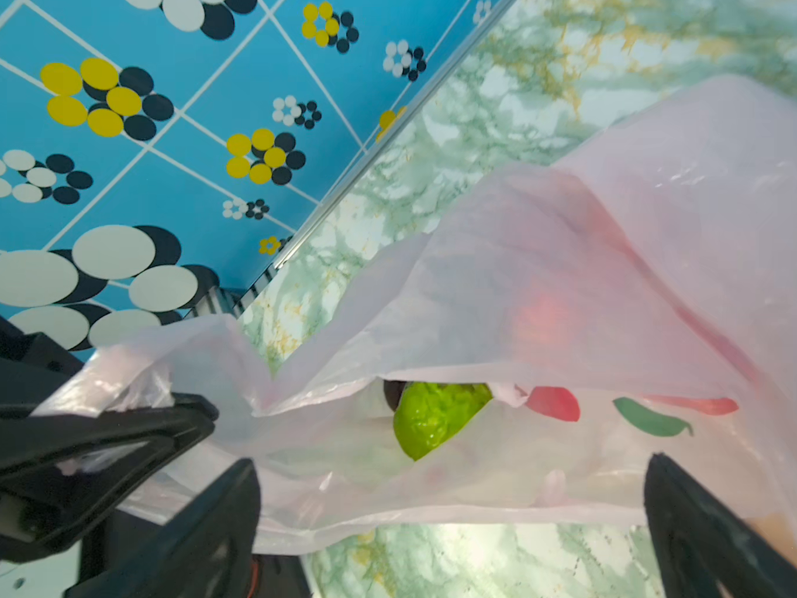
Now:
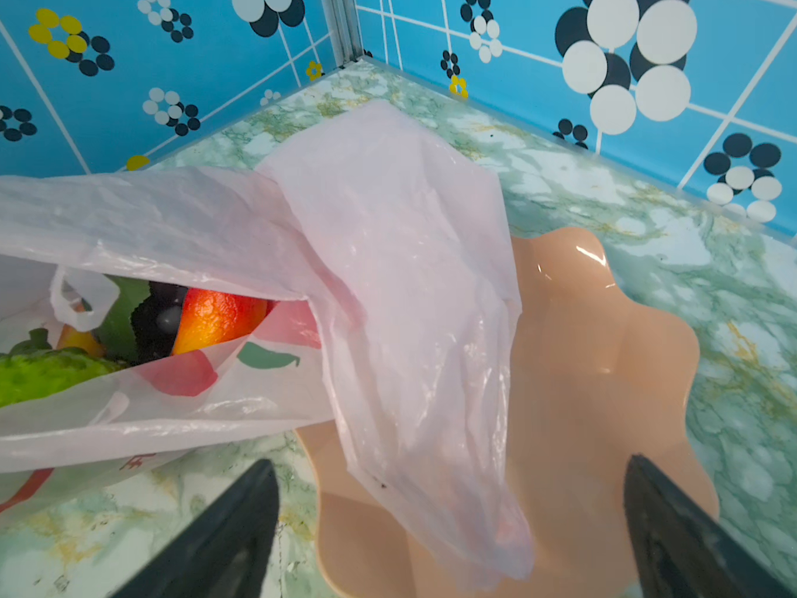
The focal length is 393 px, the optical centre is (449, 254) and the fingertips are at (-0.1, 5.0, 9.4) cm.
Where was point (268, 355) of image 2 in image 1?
[654, 417]
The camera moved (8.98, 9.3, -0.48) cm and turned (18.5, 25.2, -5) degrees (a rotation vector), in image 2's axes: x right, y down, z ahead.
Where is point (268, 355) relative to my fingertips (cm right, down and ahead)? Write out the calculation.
In image 1: (654, 417)
Lens distortion: small
Corrected for the turn = (654, 417) rotated by (-18.5, -25.2, 5) degrees = (463, 575)
Shift in y = 575 - 355 = 220 px
Pixels from centre = 575 - 254 = 321 px
Depth = (focal length × move down - pixels from centre × move ahead) / shift = (393 × 9.3 - 321 × (-0.48)) / 220 = (3654.9 - (-154.08)) / 220 = 3808.98 / 220 = 17.3 cm
Right of the camera ≈ -8.0 cm
Down from the camera ≈ 4.2 cm
Offset = (right, down, depth) - fingertips = (-8.0, 4.2, 17.3) - (-0.1, 5.0, 9.4) = (-7.9, -0.8, 7.9) cm
Between the fingers? no
